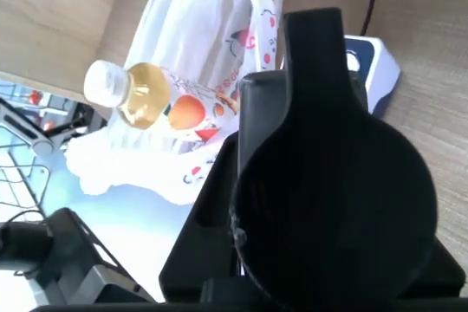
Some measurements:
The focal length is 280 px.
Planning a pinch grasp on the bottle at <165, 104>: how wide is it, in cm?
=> 6.4 centimetres.
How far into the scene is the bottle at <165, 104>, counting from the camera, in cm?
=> 28.2 centimetres.
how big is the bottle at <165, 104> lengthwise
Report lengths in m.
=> 0.137 metres.
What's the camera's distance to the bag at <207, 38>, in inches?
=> 16.0 inches.
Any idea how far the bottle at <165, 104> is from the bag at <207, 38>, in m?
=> 0.172 metres.
